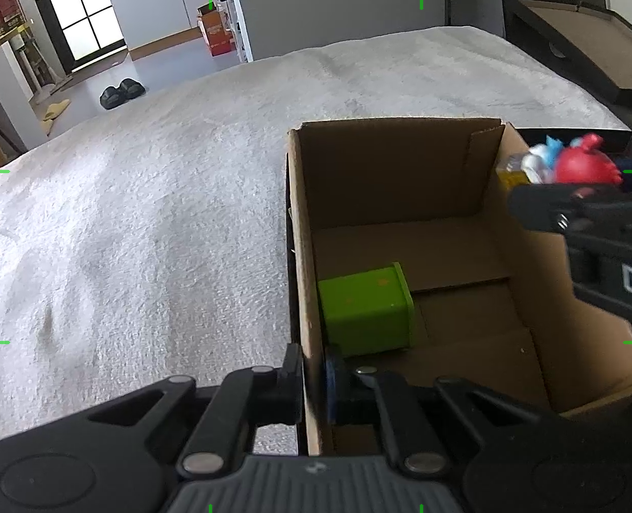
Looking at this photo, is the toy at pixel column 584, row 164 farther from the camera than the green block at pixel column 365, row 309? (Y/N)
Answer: N.
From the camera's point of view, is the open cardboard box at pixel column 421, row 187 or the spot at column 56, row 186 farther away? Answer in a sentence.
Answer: Between the spot at column 56, row 186 and the open cardboard box at pixel column 421, row 187, the object deeper in the scene is the spot at column 56, row 186.
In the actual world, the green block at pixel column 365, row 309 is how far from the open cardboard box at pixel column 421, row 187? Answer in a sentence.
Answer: The distance from the green block at pixel column 365, row 309 to the open cardboard box at pixel column 421, row 187 is 11.3 cm.
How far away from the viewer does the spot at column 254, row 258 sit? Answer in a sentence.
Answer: In this image, the depth of the spot at column 254, row 258 is roughly 29.6 cm.
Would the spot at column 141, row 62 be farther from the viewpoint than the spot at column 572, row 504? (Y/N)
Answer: Y.
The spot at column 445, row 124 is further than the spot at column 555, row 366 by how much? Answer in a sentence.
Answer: Subtracting the depth of the spot at column 555, row 366 from that of the spot at column 445, row 124 gives 4.2 cm.
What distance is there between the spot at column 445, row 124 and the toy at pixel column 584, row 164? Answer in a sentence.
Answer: The toy at pixel column 584, row 164 lies at a distance from the spot at column 445, row 124 of about 13.6 cm.
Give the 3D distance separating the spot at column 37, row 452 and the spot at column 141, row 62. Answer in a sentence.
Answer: The direct distance between the spot at column 37, row 452 and the spot at column 141, row 62 works out to 265.3 cm.
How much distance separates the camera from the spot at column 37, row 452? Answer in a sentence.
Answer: The spot at column 37, row 452 lies at roughly 4.9 cm from the camera.
